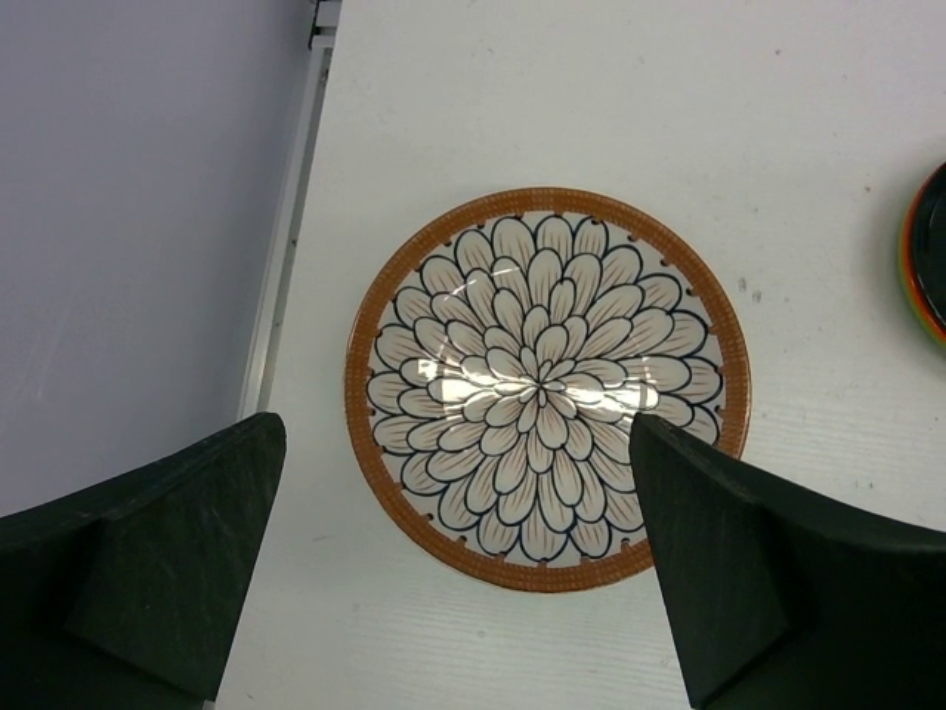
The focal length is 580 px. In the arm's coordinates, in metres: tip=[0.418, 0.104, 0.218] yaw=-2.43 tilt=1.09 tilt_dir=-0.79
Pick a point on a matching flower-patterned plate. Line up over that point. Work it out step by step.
Matching flower-patterned plate: pixel (547, 388)
Spot straight below the gripper: (504, 454)
Gap right in the picture ≈ 0.024 m
Gap up in the picture ≈ 0.035 m
Picture right, in the arm's axes = (cos(yaw), sin(yaw)) = (cos(-2.43), sin(-2.43)) = (-0.757, -0.653)
Picture up, in the arm's axes = (-sin(yaw), cos(yaw)) = (0.653, -0.757)
Move = gap right × picture right + gap up × picture up = 0.024 × (-0.757, -0.653) + 0.035 × (0.653, -0.757) = (0.005, -0.042) m
Target = tip + move = (0.418, 0.104) + (0.005, -0.042) = (0.423, 0.062) m
Distance to move = √(0.005² + (-0.042)²) = 0.042 m
Lined up before the move (within 0.02 m)? 0.042 ≥ 0.02, so no
